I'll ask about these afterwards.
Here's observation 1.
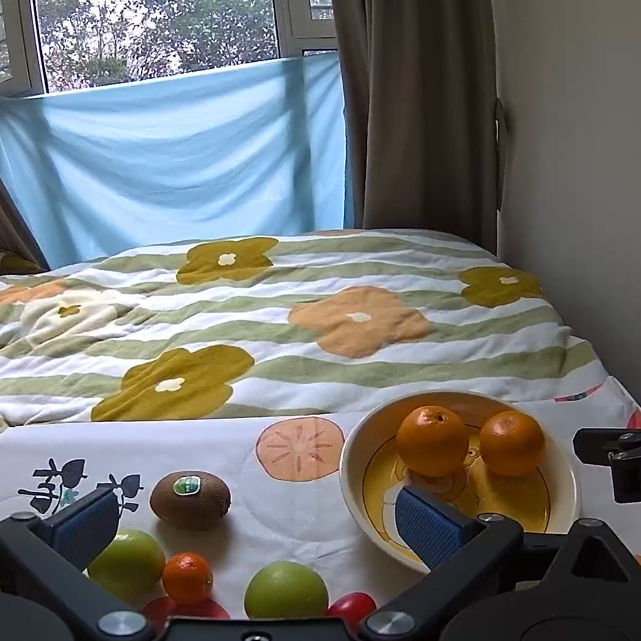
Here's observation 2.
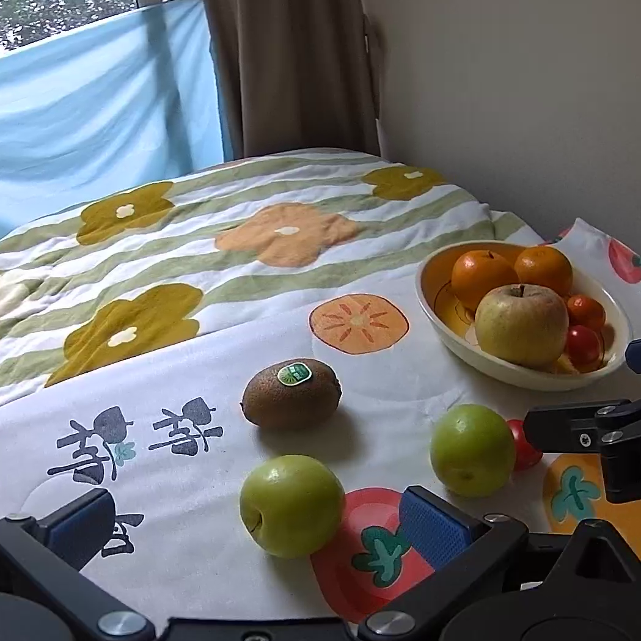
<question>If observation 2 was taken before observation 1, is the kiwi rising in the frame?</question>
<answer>no</answer>
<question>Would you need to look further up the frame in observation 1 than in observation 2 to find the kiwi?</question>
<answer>no</answer>
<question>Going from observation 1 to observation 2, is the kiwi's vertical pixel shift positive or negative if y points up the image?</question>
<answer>positive</answer>
